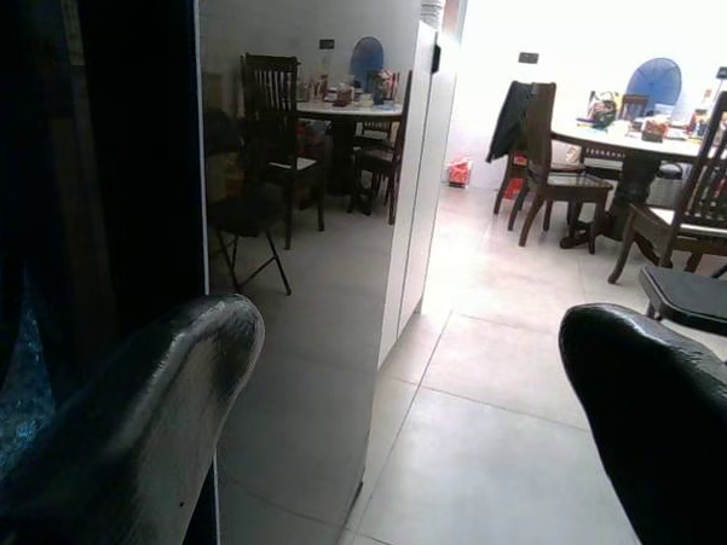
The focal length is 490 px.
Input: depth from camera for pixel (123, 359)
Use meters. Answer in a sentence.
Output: From where the picture was taken, pixel (123, 359) is about 0.068 m away.
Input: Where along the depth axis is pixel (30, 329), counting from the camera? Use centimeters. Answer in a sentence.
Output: The distance from the camera to pixel (30, 329) is 25.4 cm.
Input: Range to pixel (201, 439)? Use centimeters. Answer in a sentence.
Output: The camera is separated from pixel (201, 439) by 7.6 cm.
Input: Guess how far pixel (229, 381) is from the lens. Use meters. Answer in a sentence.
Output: The camera is separated from pixel (229, 381) by 0.089 m.
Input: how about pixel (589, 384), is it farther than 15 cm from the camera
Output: no
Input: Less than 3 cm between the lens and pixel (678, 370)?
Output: no
